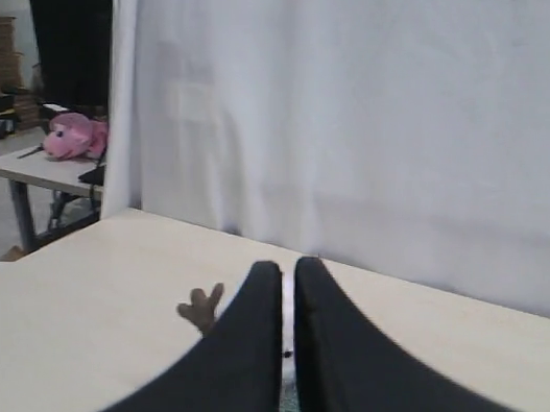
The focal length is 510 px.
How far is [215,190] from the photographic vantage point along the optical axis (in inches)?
38.74

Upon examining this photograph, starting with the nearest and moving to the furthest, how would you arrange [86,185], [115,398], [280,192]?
[115,398] < [280,192] < [86,185]

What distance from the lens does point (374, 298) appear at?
810 mm

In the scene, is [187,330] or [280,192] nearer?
[187,330]

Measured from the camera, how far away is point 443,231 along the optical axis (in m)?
0.82

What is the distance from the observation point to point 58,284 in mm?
825

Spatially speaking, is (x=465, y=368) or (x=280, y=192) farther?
(x=280, y=192)

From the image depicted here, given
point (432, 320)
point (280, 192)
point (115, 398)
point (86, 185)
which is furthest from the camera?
point (86, 185)

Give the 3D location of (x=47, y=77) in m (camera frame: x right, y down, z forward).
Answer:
(-0.770, -0.435, 1.720)

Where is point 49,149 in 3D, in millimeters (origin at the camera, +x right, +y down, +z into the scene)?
(-730, -183, 1658)

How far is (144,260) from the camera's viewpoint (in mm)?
899

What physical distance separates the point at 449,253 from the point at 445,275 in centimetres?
4.2

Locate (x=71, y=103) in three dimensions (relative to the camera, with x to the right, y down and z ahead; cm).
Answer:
(-68.2, -34.3, 170.7)

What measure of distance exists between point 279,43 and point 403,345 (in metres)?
0.49

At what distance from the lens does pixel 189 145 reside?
96.5cm

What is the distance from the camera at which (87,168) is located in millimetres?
1604

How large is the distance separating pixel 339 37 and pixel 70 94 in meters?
1.21

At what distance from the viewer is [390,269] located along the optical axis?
89.2 centimetres

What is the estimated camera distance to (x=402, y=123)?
2.548ft

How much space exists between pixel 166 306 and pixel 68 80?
1165 mm

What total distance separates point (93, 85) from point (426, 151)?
46.67 inches

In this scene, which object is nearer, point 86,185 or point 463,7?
point 463,7

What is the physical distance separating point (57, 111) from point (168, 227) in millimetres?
1013
